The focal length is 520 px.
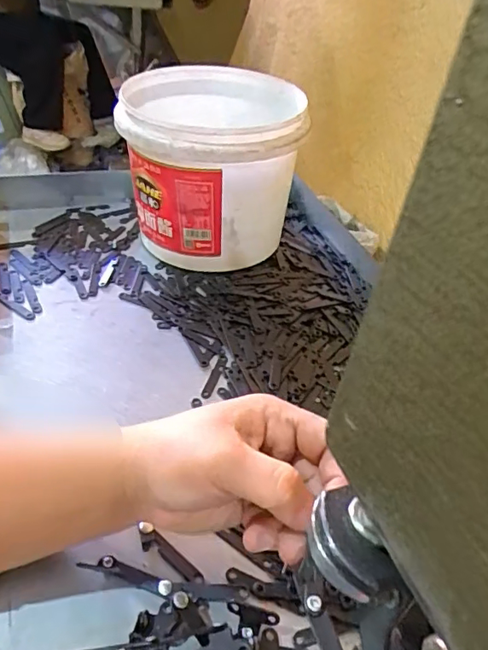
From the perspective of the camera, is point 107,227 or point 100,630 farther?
point 107,227

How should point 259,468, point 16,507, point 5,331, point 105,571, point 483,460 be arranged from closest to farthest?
point 483,460 < point 259,468 < point 16,507 < point 105,571 < point 5,331

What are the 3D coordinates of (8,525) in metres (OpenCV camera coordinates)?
(-0.121, 0.103, 0.267)

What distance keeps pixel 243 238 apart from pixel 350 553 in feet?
1.452

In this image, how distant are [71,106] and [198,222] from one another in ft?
7.494

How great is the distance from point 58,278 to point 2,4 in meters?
2.131

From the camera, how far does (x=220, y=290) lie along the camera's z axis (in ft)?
1.737

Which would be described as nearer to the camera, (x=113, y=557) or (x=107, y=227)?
(x=113, y=557)

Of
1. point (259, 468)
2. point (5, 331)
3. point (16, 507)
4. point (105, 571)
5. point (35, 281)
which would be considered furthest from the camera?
point (35, 281)

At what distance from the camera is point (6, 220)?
0.592 meters

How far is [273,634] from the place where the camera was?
29.0 cm

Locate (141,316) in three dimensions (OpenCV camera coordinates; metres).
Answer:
(-0.097, -0.008, 0.492)

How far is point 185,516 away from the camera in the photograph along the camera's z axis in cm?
26.6

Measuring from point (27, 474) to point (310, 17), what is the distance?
7.936ft

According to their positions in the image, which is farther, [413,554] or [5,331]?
[5,331]

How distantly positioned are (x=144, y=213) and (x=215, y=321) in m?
0.146

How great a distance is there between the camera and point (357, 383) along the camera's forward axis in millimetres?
89

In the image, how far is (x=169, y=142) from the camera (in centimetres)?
45.4

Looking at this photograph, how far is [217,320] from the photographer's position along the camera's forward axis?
1.625 feet

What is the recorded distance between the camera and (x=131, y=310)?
500 mm

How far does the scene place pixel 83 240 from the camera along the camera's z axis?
1.899 ft

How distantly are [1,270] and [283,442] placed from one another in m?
0.384

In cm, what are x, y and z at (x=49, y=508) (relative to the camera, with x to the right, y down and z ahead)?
(-9.9, 9.4, 26.6)
